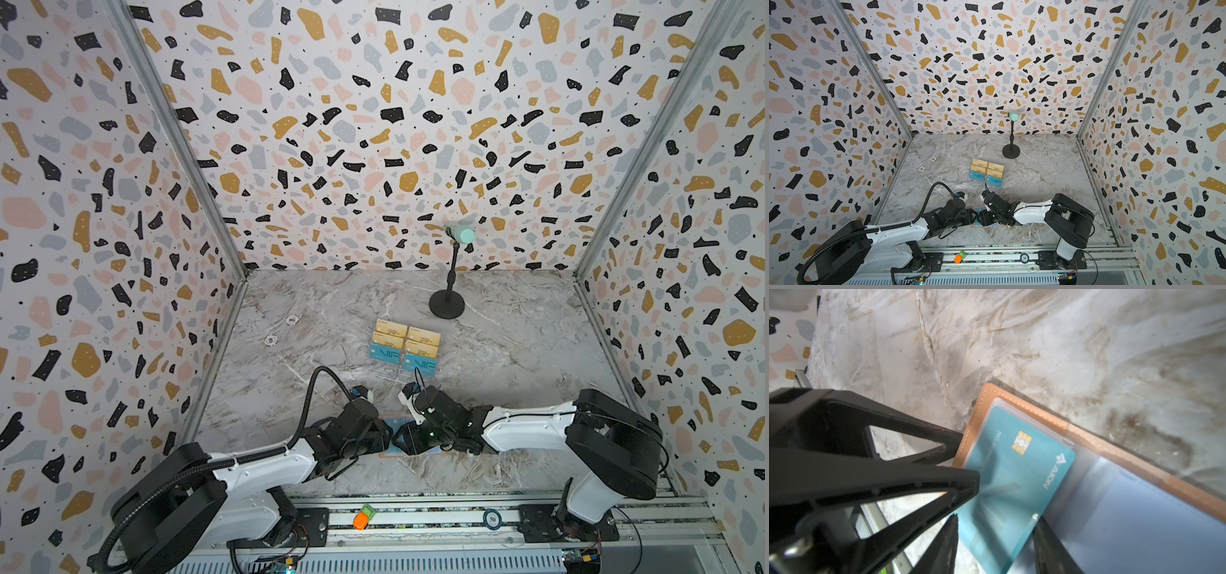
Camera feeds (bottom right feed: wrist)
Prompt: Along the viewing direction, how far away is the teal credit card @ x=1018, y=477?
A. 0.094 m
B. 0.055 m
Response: A. 0.094 m

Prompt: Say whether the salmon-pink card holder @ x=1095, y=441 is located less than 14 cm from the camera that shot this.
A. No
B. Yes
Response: B. Yes

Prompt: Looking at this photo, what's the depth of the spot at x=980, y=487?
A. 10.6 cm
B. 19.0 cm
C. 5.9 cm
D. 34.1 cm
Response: A. 10.6 cm

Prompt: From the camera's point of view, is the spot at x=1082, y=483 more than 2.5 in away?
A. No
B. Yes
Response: B. Yes

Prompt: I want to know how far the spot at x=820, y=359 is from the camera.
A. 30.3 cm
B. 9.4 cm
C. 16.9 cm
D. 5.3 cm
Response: A. 30.3 cm

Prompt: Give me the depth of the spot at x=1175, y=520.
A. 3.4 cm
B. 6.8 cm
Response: B. 6.8 cm

